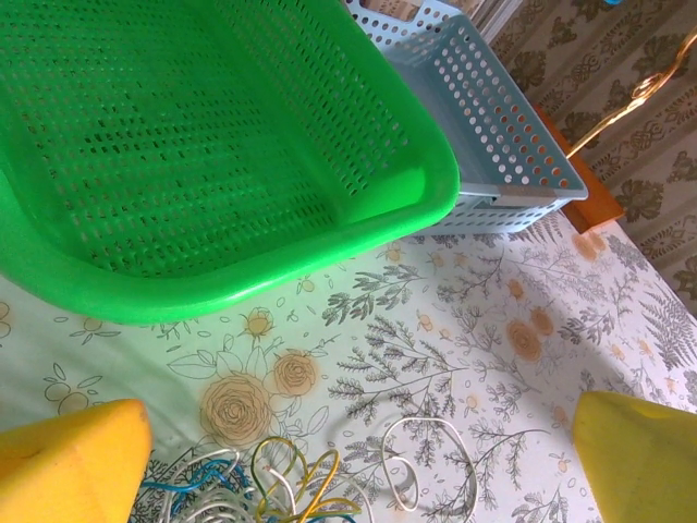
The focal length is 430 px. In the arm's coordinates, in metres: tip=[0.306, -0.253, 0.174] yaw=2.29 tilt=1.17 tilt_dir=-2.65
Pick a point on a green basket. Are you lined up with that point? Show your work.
Green basket: pixel (272, 278)
Going straight down, the gripper lands at: (212, 511)
Offset right in the image ≈ -0.010 m (as if seen from straight overhead; perspective puts the point's pixel right of the landing spot)
Offset up in the image ≈ 0.070 m
Image right, in the arm's axes = (cos(yaw), sin(yaw)) = (cos(2.29), sin(2.29)) = (-0.659, 0.752)
Image up, in the arm's axes = (-sin(yaw), cos(yaw)) = (-0.752, -0.659)
Move = offset right × image right + offset up × image up = -0.010 × (-0.659, 0.752) + 0.070 × (-0.752, -0.659) = (-0.046, -0.054) m
Target = tip + move = (0.306, -0.253) + (-0.046, -0.054) = (0.260, -0.307) m
Length of the move = √((-0.046)² + (-0.054)²) = 0.071 m
Lined up (within 0.02 m)? 0.071 ≥ 0.02, so no
